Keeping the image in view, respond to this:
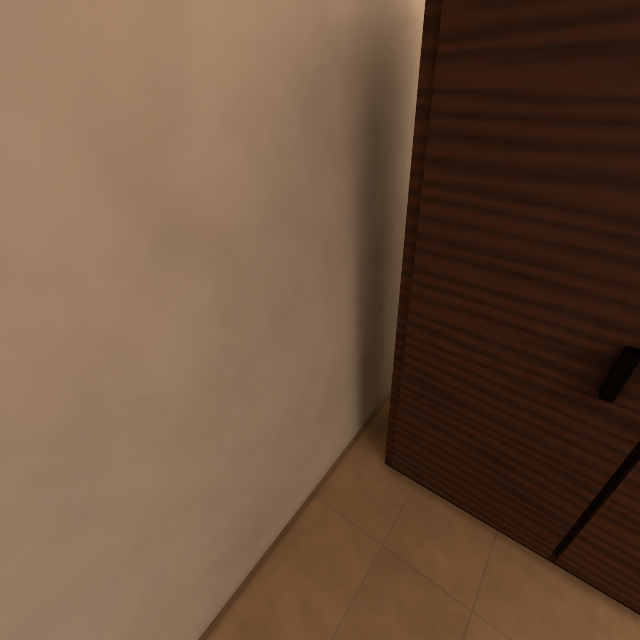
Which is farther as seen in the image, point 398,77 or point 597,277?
point 398,77

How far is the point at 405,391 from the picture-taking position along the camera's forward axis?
1319 millimetres

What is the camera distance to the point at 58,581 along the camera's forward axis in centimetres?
69.6

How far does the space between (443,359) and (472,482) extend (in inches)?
22.89

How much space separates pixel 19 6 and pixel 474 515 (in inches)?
75.82

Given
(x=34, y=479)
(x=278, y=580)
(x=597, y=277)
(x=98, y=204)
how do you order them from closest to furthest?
(x=98, y=204) < (x=34, y=479) < (x=597, y=277) < (x=278, y=580)

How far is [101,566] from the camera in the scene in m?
0.771

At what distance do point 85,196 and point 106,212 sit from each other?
3.6 cm

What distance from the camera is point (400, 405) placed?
1.377 m

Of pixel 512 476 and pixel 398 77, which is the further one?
pixel 512 476

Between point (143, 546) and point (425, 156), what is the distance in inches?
48.04

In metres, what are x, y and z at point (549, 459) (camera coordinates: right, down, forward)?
(0.720, 0.438, 1.071)

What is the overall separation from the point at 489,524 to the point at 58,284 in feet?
5.644

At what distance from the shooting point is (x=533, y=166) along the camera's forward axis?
731 millimetres

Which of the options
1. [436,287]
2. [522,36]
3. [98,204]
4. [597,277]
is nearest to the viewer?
[98,204]

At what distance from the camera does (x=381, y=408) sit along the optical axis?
1998 millimetres

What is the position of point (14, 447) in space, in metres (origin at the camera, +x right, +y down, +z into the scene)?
(-0.498, 0.208, 0.556)

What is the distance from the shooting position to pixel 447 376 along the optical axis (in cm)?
115.6

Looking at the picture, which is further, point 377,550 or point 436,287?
point 377,550

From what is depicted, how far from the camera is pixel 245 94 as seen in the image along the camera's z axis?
69.1 cm

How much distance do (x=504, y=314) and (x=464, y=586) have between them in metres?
1.082

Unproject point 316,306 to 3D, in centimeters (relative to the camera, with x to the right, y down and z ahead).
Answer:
(-1.2, -4.5, 114.8)

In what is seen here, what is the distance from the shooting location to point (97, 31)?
1.566 feet
